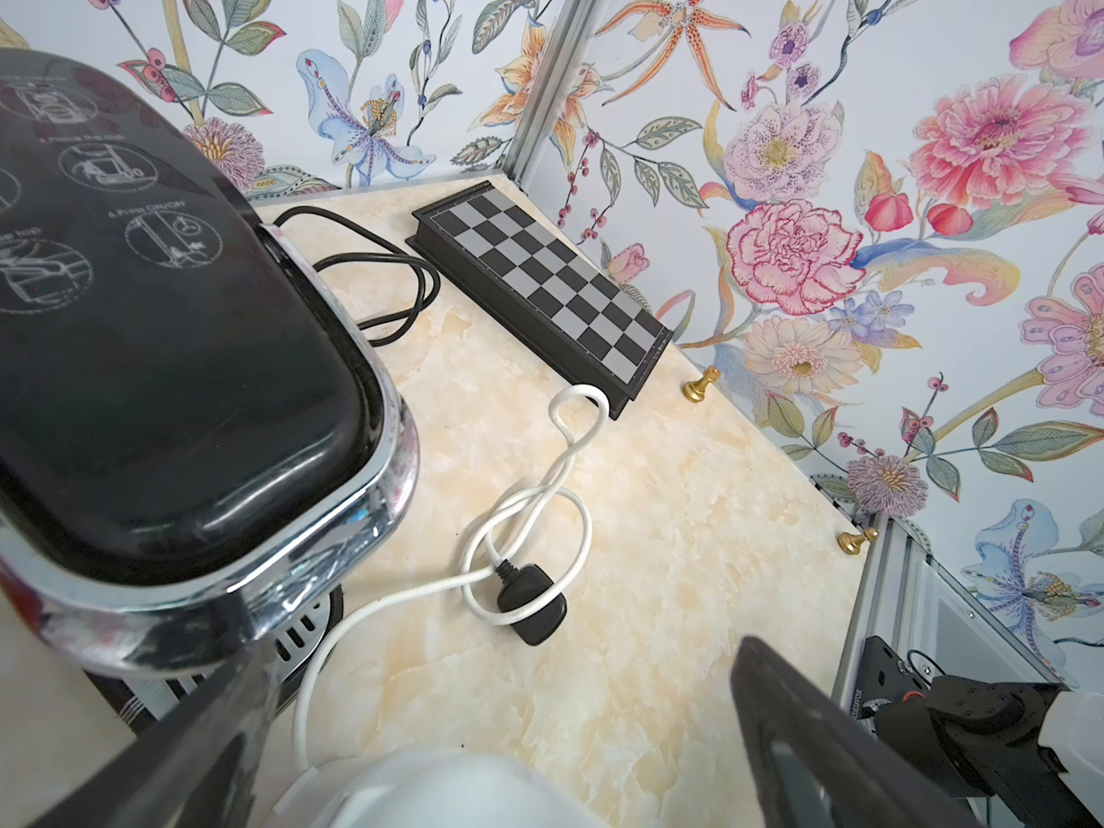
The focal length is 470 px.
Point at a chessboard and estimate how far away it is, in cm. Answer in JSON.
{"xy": [530, 280], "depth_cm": 54.3}
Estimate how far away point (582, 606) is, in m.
0.379
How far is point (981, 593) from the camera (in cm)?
59.5
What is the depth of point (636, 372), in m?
0.523
